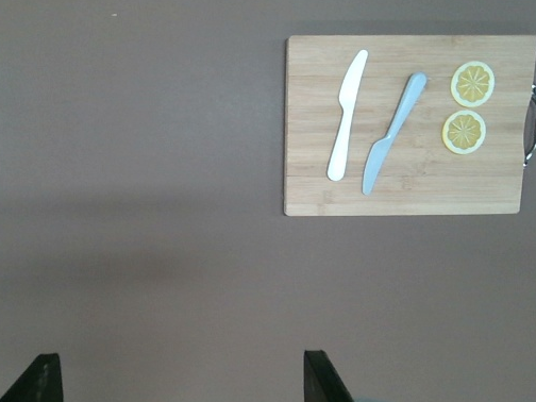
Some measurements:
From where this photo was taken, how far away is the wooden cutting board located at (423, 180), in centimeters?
About 56.0 cm.
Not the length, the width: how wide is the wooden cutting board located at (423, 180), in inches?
I'd say 12.6 in.
